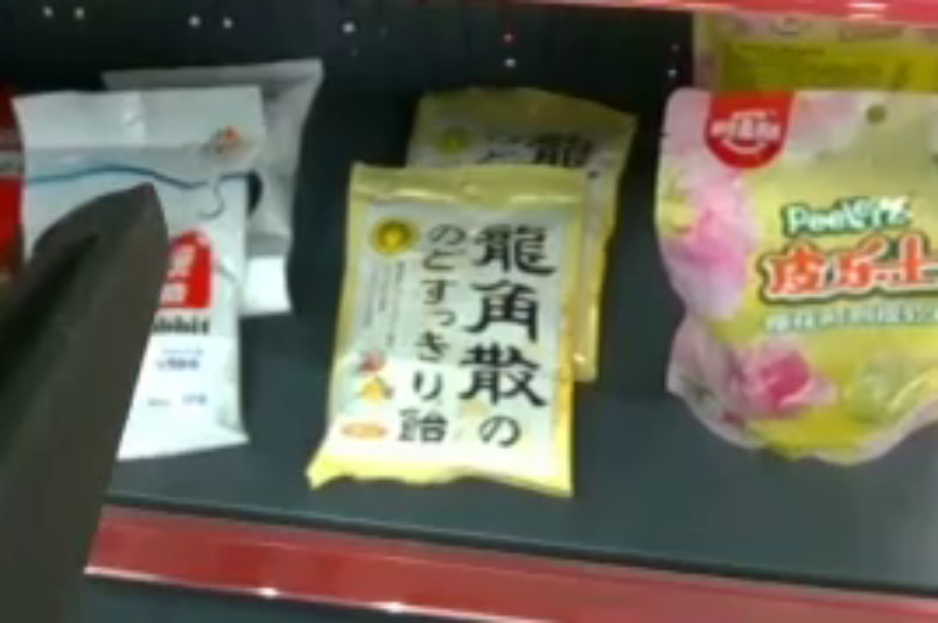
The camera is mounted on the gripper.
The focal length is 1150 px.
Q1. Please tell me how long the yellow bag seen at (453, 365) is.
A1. ~17.3 cm

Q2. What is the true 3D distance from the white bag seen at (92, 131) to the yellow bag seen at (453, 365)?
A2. ~24.6 cm

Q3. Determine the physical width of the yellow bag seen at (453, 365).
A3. ~12.3 cm

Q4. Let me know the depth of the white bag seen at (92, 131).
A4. ~64.5 cm

